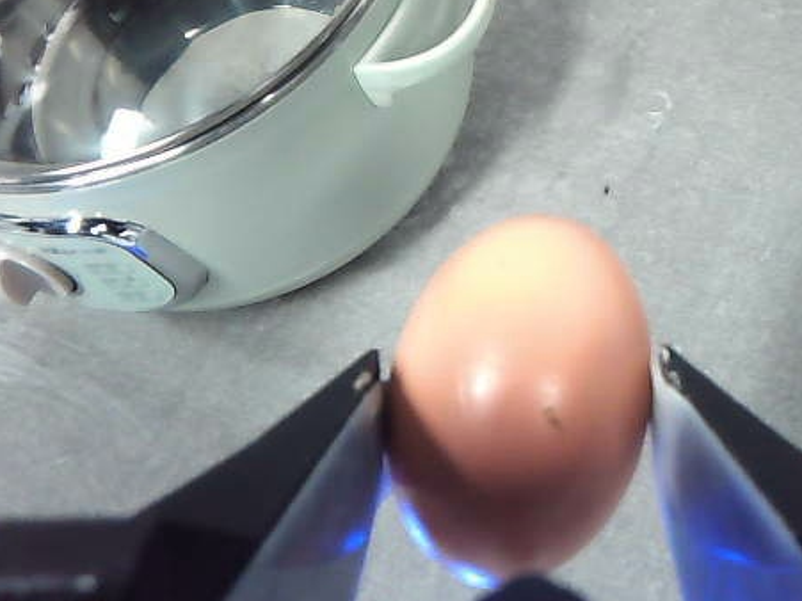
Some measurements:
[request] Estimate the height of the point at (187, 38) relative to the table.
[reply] around 1.1 inches
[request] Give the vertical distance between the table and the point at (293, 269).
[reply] around 1.7 inches
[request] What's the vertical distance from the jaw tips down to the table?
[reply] around 8.4 inches
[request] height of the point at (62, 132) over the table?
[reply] around 2.1 inches
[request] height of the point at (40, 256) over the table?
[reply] around 4.0 inches
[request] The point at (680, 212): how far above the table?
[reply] around 0.0 inches
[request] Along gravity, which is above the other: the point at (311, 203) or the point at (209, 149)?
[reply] the point at (209, 149)
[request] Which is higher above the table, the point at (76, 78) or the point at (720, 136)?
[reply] the point at (76, 78)
